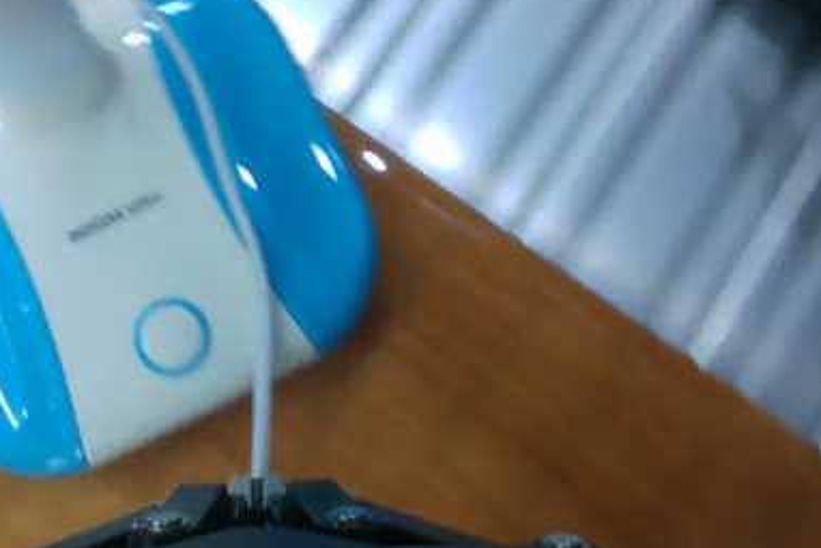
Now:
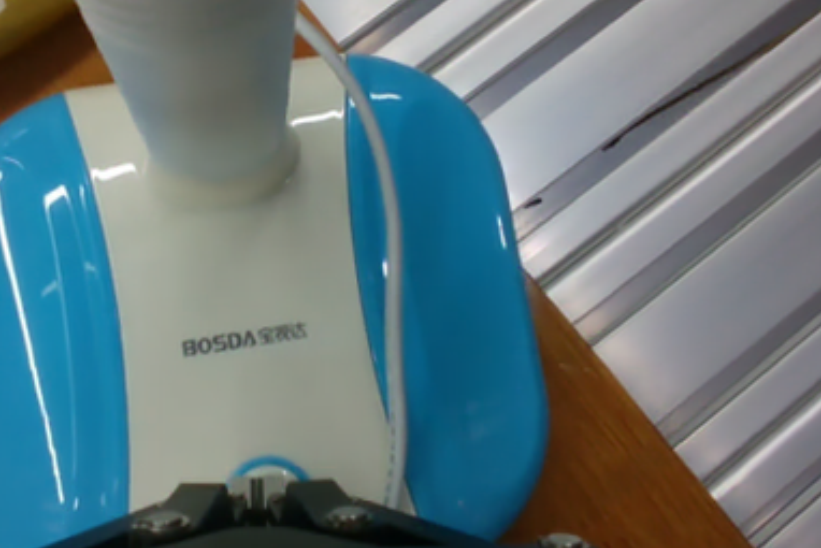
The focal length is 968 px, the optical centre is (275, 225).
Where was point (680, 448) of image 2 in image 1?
[483, 210]
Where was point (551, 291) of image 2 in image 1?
[354, 118]
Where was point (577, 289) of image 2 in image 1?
[374, 112]
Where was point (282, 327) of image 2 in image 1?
[141, 198]
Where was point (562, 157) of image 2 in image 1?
[335, 12]
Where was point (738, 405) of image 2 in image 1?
[519, 164]
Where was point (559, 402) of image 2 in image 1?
[382, 203]
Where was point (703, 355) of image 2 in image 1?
[483, 135]
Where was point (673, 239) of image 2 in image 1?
[438, 52]
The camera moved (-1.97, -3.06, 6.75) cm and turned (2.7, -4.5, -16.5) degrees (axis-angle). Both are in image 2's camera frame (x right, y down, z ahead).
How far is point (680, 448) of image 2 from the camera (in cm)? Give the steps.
In image 1: (483, 210)
Lens distortion: small
Without the rotation = (483, 210) rotated by (-2.7, 4.5, 16.5) degrees = (552, 327)
Shift in x = 552 − 680 = -128 px
Pixels from centre = 552 − 275 = 277 px
Depth = (focal length × move right − pixels from centre × move ahead) / shift = (968 × (-1.97) − 277 × 6.75) / (-128) = (-1906.96 − 1869.75) / (-128) = -3776.71 / (-128) = 29.5 cm
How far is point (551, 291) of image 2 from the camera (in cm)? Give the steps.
In image 1: (354, 118)
Lens distortion: small
Without the rotation = (354, 118) rotated by (-2.7, 4.5, 16.5) degrees = (451, 200)
Shift in x = 451 − 551 = -100 px
Pixels from centre = 451 − 275 = 176 px
Depth = (focal length × move right − pixels from centre × move ahead) / shift = (968 × (-1.97) − 176 × 6.75) / (-100) = (-1906.96 − 1188) / (-100) = -3094.96 / (-100) = 30.9 cm
